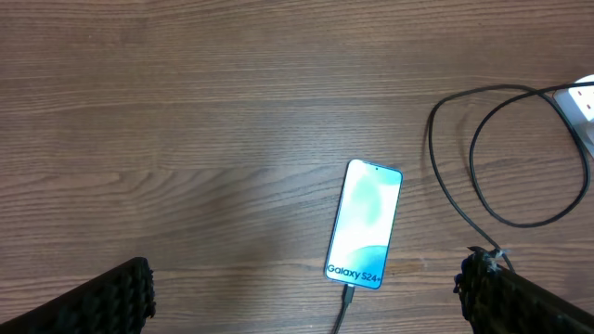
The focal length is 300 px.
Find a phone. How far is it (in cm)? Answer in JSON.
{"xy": [359, 242], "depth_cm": 38.9}
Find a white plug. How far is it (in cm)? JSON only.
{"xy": [574, 98], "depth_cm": 42.0}
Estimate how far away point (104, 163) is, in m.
0.378
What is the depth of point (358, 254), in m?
0.388
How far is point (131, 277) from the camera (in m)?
0.072
